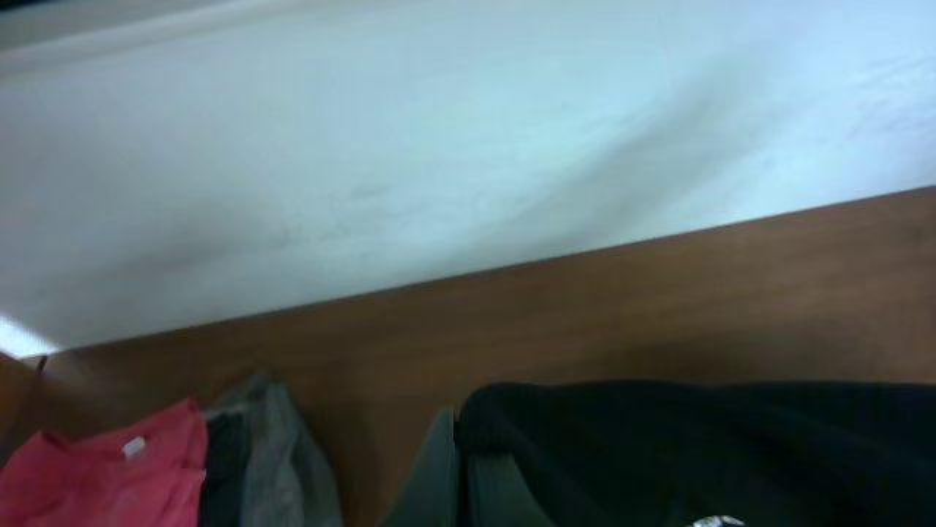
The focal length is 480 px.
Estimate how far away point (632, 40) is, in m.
0.422
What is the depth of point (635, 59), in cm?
43.6
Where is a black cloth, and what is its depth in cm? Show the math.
Position in the image: (228, 439)
Opposite edges: (206, 469), (244, 473)
Apparent size = sqrt((244 - 206)**2 + (473 - 469)**2) = 38 px
True size ~ 3.5 cm
Distance from the camera = focal length * true size / apparent size = 480 * 3.5 / 38 = 44.2 cm
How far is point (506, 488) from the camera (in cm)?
6.3
